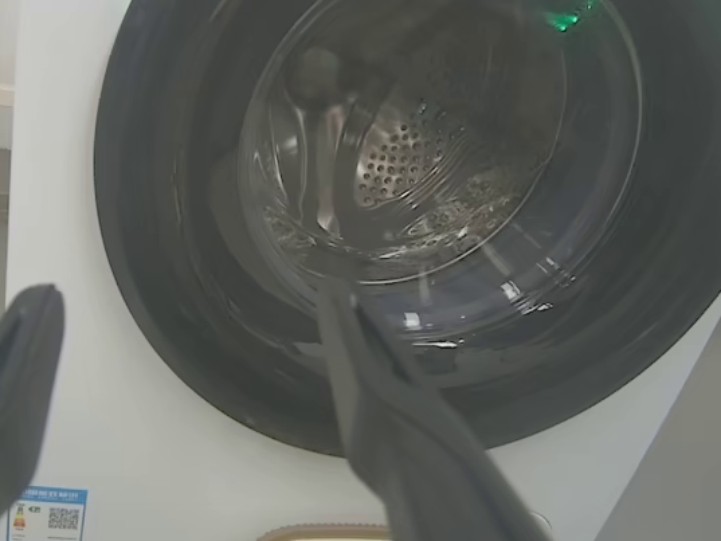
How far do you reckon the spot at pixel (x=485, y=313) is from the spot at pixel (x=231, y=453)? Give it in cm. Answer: 24.3 cm or so.
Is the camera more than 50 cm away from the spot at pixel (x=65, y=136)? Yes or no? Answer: No.
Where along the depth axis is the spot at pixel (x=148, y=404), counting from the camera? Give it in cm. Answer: The depth is 51.9 cm.
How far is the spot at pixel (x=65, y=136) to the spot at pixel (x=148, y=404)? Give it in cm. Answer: Just about 23.0 cm.
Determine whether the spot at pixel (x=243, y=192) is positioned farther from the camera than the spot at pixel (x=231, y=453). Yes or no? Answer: No.
